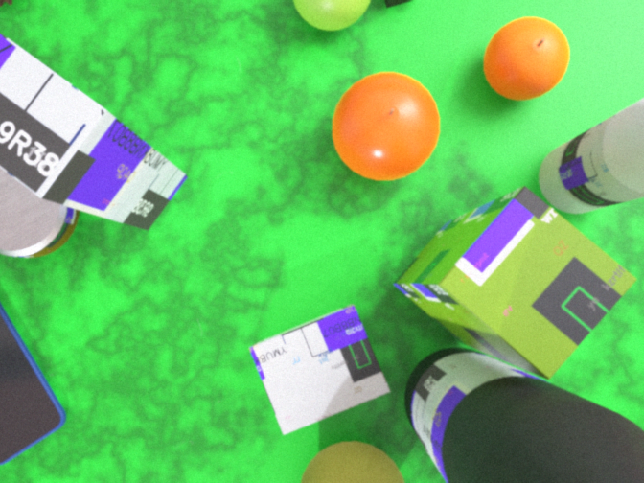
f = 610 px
<question>Any idea how far the can @ 17,217 is from the spot at 421,103, in millimeters?</question>
<answer>335 mm</answer>
<question>I'd like to know the distance between the box @ 318,369 and the spot at 628,27. Answer in millimeters.</question>
<answer>389 mm</answer>
<question>From where this photo was taken, how far away is the spot at 533,173, in millimeters?</question>
<answer>523 mm</answer>
<question>camera to the spot at 582,417 longer than camera to the can @ 17,217?</question>
<answer>No</answer>
